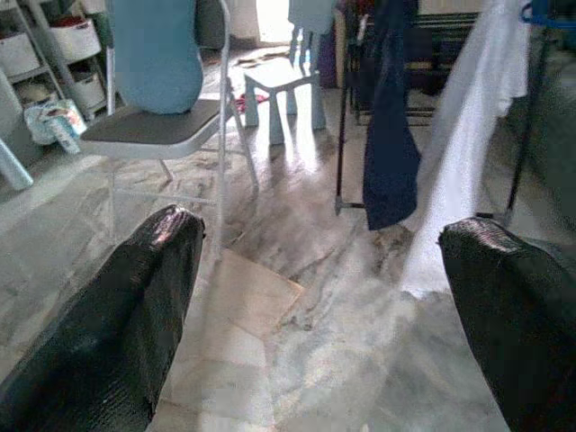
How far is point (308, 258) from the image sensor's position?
1137mm

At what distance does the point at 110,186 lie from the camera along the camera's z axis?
4.094 feet

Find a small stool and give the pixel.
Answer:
(288, 85)

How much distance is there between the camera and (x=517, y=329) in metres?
0.069

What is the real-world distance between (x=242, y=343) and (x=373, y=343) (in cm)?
33.0

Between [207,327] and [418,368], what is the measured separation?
1.771ft

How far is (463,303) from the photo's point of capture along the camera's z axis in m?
0.088

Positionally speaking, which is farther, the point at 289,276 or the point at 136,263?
the point at 289,276

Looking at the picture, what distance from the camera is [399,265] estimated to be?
3.550 ft

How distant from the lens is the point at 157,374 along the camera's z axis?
0.073 metres

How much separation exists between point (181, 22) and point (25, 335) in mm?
967

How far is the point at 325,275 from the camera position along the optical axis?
108.1 cm

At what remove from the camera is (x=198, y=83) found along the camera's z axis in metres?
1.067

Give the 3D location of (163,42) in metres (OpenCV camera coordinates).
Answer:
(-0.349, -0.484, 1.022)

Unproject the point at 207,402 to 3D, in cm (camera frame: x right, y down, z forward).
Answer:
(-18.3, 43.0, 83.7)

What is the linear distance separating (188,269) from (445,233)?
69mm

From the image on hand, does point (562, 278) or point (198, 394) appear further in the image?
point (198, 394)

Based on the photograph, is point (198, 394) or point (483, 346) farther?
point (198, 394)
